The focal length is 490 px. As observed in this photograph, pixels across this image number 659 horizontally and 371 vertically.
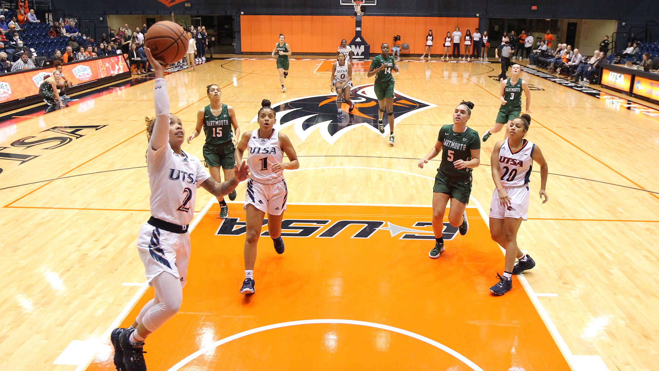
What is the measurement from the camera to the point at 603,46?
2305cm

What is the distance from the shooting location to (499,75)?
22.6 metres

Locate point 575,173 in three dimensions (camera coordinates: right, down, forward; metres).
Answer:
(4.64, -0.22, 9.20)

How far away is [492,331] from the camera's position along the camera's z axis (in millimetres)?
4480

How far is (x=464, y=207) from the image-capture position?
5.79 meters

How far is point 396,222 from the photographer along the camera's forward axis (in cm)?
694

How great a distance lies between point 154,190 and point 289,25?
29593 mm

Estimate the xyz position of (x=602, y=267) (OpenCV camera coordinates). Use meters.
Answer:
(3.23, 0.97, 5.77)

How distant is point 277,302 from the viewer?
493 cm

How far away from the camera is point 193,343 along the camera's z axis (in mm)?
4266

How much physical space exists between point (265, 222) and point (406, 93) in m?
12.3

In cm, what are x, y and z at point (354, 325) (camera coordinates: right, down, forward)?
(23, 131, 457)

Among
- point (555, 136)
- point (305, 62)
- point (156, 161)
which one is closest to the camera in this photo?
point (156, 161)

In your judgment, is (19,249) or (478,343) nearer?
(478,343)

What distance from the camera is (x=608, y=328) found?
4594 millimetres

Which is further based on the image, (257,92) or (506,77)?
(506,77)

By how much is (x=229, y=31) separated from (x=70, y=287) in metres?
34.0

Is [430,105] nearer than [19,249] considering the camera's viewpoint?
No

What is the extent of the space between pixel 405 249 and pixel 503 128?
7.80m

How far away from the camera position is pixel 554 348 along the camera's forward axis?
4238 millimetres

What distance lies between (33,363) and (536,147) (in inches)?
203

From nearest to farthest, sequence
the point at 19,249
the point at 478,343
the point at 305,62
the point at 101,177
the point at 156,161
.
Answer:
the point at 156,161, the point at 478,343, the point at 19,249, the point at 101,177, the point at 305,62

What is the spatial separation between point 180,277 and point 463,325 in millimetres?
2610
